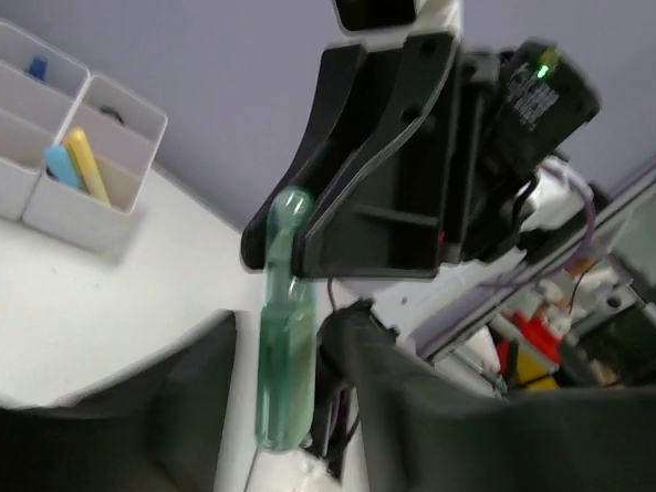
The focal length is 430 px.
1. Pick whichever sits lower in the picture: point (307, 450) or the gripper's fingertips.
point (307, 450)
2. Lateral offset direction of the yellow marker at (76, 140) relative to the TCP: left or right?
left
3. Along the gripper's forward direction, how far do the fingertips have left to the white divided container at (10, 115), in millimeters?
312
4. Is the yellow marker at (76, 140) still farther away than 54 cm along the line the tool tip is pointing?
no
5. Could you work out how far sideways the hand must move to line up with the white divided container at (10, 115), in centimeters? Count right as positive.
-29
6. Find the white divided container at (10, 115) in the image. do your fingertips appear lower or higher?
lower
